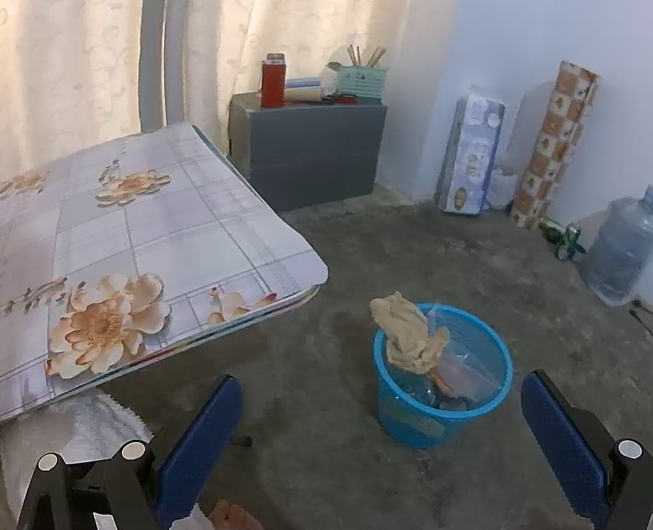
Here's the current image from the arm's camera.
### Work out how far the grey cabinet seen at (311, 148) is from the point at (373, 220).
32.0 centimetres

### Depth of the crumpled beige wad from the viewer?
53.0 centimetres

